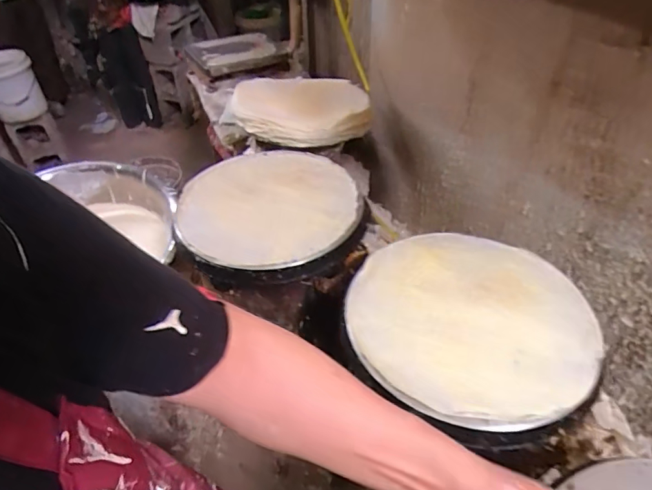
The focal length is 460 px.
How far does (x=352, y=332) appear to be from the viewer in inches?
28.04

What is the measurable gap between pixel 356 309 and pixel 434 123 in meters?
0.74

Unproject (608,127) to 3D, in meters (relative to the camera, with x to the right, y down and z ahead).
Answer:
(0.501, -0.209, 0.812)

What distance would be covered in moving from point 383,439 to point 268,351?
10.9 cm

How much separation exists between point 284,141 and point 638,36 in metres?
0.78

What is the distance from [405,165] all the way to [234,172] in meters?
0.69

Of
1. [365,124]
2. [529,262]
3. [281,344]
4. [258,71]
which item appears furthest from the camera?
[258,71]

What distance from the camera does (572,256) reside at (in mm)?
978

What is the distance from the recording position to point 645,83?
729 millimetres

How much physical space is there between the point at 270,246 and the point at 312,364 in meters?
0.54

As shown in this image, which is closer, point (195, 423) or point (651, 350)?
point (651, 350)

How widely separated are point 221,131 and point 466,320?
110.0 cm

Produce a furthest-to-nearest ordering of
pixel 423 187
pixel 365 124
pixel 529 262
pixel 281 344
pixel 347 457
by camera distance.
pixel 423 187 > pixel 365 124 > pixel 529 262 > pixel 281 344 > pixel 347 457

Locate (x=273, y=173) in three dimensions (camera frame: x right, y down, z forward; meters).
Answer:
(-0.121, -0.164, 1.053)

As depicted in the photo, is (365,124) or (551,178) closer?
(551,178)

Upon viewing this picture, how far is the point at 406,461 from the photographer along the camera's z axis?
0.32 m

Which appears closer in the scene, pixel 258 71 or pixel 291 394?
pixel 291 394

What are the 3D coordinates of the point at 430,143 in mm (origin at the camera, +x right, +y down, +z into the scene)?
(304, -295, 1328)

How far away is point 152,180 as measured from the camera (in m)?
1.37

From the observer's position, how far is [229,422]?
0.37m

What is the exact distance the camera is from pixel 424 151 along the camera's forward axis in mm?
1396

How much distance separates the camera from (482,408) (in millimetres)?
616

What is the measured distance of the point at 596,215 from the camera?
0.89 meters
